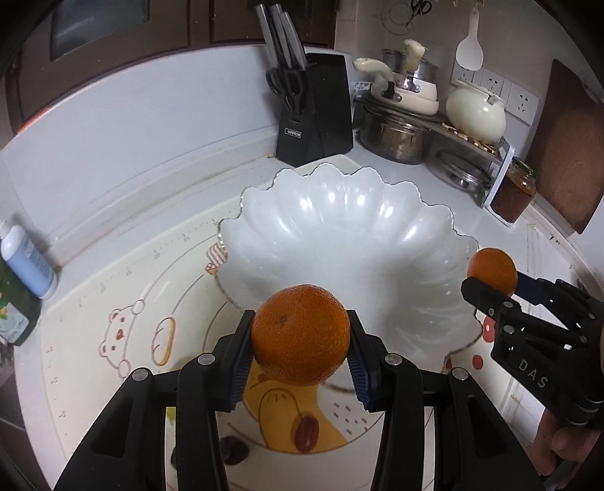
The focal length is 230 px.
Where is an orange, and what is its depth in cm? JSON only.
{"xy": [301, 329], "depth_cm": 8.7}
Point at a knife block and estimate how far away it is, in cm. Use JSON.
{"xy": [321, 133], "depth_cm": 39.5}
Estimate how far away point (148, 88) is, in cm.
22.9
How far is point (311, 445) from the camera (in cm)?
14.2
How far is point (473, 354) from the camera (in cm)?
20.0
